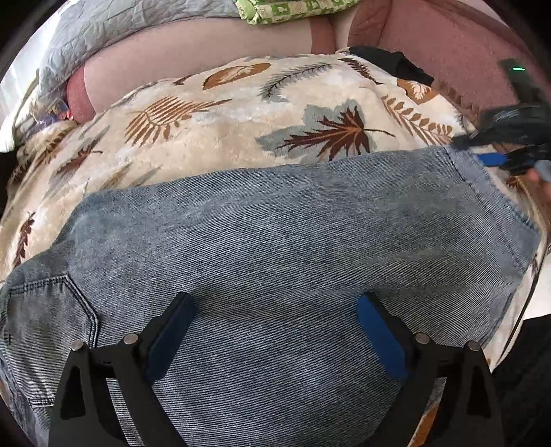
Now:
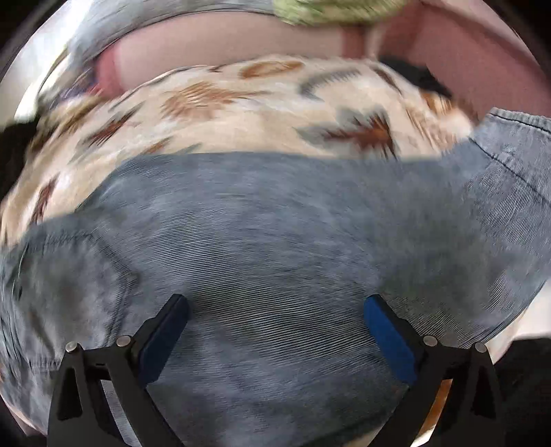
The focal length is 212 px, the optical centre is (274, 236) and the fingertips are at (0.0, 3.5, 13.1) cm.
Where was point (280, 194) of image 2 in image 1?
[233, 218]
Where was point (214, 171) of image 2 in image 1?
[164, 204]
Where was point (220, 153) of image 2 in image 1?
[169, 183]
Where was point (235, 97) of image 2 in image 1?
[195, 110]
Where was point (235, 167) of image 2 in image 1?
[184, 198]
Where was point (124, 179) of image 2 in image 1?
[86, 215]
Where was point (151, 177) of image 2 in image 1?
[108, 213]
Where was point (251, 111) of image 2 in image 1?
[209, 125]
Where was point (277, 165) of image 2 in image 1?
[224, 191]
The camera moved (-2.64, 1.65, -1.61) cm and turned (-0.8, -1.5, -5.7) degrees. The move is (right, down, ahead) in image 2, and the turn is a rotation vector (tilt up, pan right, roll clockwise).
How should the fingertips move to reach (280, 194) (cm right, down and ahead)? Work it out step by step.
Match in image 1: (233, 218)
Lens distortion: small
With the camera's turn undone = (233, 218) rotated by (0.8, 1.5, 5.7) degrees = (241, 211)
Shift in x = 241 - 280 = -39 px
Pixels from centre = 241 - 274 = -33 px
Depth = (focal length * move right - pixels from centre * move ahead) / shift = (212 * (-2.64) - (-33) * (-1.61)) / (-39) = (-559.68 - 53.13) / (-39) = -612.81 / (-39) = 15.7 cm
Right of the camera = (x - centre x) * depth / focal length = (280 - 274) * 15.7 / 212 = 0.4 cm
Down from the camera = (y - centre y) * depth / focal length = (194 - 236) * 15.7 / 212 = -3.1 cm
Offset = (right, down, depth) - fingertips = (0.4, -3.1, 15.7) - (0.0, 3.5, 13.1) = (0.4, -6.6, 2.6) cm
Would the fingertips close on that exact spot? no
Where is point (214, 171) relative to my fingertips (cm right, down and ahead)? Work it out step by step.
Match in image 1: (164, 204)
Lens distortion: too large to triangulate
Estimated depth ~ 15.4 cm
Right of the camera ~ -4.6 cm
Down from the camera ~ -5.0 cm
Offset = (right, down, depth) - fingertips = (-4.6, -5.0, 15.4) - (0.0, 3.5, 13.1) = (-4.6, -8.5, 2.3) cm
Would the fingertips close on that exact spot? no
